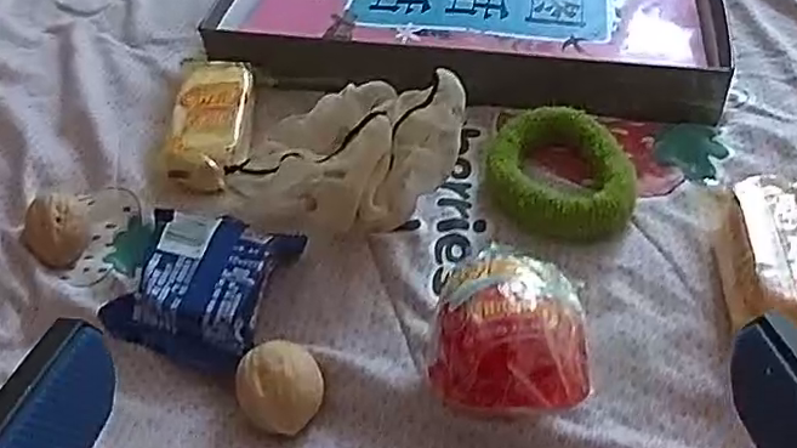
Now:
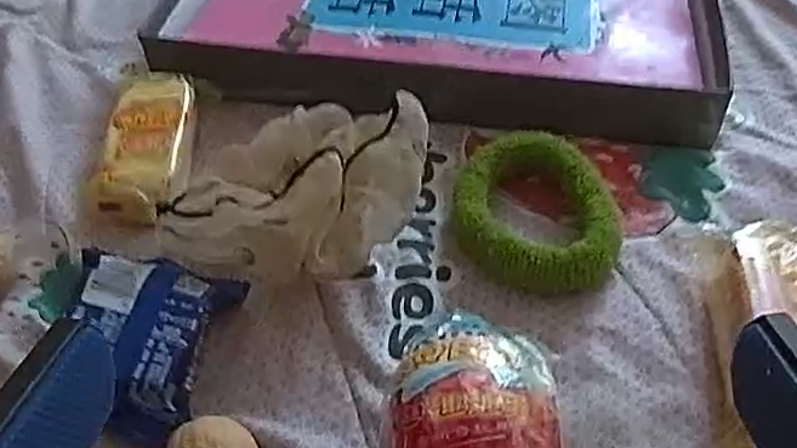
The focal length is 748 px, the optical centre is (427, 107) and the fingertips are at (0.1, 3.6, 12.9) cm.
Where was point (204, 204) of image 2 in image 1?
[269, 162]
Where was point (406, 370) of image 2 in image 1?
[450, 293]
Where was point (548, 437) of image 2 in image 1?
[575, 340]
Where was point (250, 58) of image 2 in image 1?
[301, 47]
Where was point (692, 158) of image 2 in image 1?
[699, 131]
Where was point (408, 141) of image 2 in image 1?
[448, 107]
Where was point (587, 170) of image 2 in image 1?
[605, 137]
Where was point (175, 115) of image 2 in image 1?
[236, 96]
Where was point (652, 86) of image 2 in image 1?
[661, 66]
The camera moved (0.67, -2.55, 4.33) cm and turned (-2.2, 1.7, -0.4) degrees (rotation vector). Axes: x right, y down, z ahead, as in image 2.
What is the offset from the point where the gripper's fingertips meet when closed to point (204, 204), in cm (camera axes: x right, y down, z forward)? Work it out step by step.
In image 1: (269, 162)
Lens distortion: small
Without the rotation = (269, 162) rotated by (2.2, -1.7, 0.4) degrees = (246, 132)
Shift in y = 132 - 204 = -72 px
Pixels from centre = 132 - 107 = 25 px
Depth = (focal length · move down - pixels from centre · move ahead) / shift = (748 · (-2.55) - 25 · 4.33) / (-72) = (-1907.4 - 108.25) / (-72) = -2015.65 / (-72) = 28.0 cm
Right of the camera ≈ -8.7 cm
Down from the camera ≈ 3.8 cm
From the fingertips = (right, down, depth) - fingertips = (-8.7, 3.8, 28.0) - (0.1, 3.6, 12.9) = (-8.8, 0.2, 15.1) cm
If I closed now, would that point be between the fingertips? no
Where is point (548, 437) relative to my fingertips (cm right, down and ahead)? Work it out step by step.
In image 1: (575, 340)
Lens distortion: too large to triangulate
Estimated depth ≈ 19.3 cm
Right of the camera ≈ 3.4 cm
Down from the camera ≈ 9.2 cm
From the fingertips = (right, down, depth) - fingertips = (3.4, 9.2, 19.3) - (0.1, 3.6, 12.9) = (3.3, 5.6, 6.4) cm
If I closed now, would that point be between the fingertips? no
